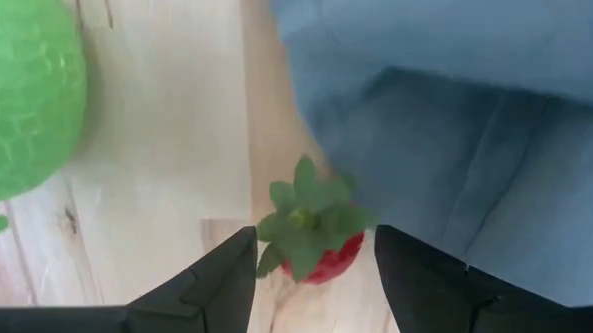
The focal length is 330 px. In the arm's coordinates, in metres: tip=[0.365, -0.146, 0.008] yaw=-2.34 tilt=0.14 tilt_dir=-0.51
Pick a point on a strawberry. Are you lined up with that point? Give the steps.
Strawberry: pixel (313, 243)
Going straight down, the gripper lands at: (317, 237)
Error right in the image ≈ -0.001 m
Error up in the image ≈ -0.001 m
Image right, in the arm's axes = (cos(yaw), sin(yaw)) = (cos(-2.34), sin(-2.34)) = (-0.696, -0.718)
Image up, in the arm's axes = (-sin(yaw), cos(yaw)) = (0.718, -0.696)
Move = error right × image right + error up × image up = -0.001 × (-0.696, -0.718) + (-0.001) × (0.718, -0.696) = (0.000, 0.001) m
Goal = tip + move = (0.365, -0.146) + (0.000, 0.001) = (0.365, -0.145) m
Length of the move = √(0.000² + 0.001²) = 0.001 m
Lined up (within 0.02 m)? 0.001 < 0.02, so yes
